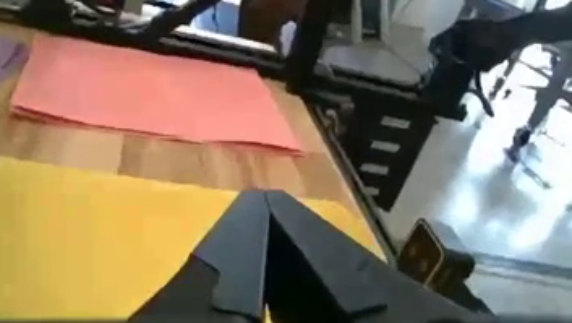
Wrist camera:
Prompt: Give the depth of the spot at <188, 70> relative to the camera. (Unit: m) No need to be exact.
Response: About 0.69 metres.

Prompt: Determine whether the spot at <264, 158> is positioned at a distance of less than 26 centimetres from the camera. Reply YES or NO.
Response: NO.

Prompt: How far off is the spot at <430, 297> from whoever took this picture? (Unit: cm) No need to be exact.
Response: That's 7 centimetres.

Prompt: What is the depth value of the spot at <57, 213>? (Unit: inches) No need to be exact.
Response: 14 inches, roughly.

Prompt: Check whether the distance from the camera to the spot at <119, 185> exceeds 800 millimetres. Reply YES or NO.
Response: NO.

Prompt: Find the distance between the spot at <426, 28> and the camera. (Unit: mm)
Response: Roughly 4209 millimetres from the viewpoint.

